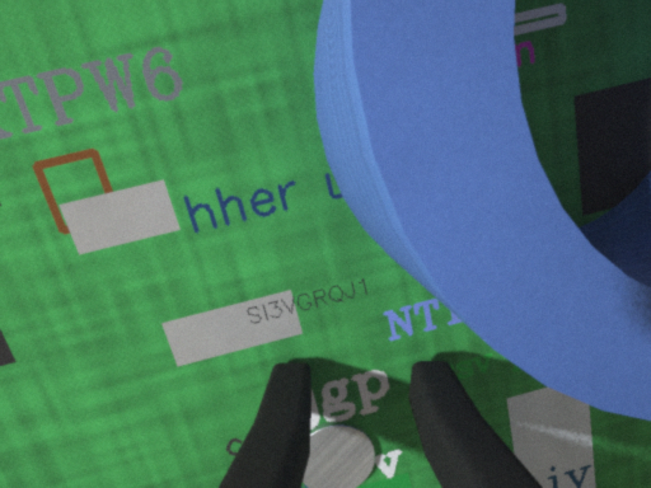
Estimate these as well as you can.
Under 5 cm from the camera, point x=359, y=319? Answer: nope
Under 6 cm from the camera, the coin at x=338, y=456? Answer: nope
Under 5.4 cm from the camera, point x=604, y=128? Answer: nope
